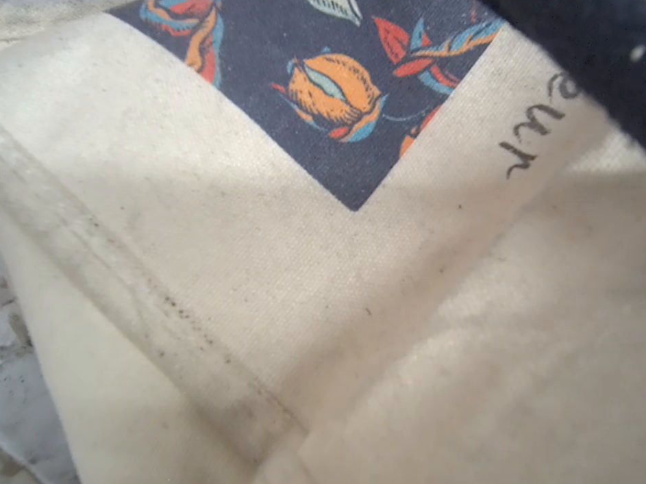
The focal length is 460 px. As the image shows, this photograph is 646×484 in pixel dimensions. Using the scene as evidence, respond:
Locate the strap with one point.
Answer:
(639, 40)

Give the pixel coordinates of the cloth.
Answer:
(389,339)

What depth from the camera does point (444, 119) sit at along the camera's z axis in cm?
12.6

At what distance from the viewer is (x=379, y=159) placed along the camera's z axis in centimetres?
12.4

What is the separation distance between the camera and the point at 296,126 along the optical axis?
0.123 m

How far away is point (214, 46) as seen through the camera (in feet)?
0.406
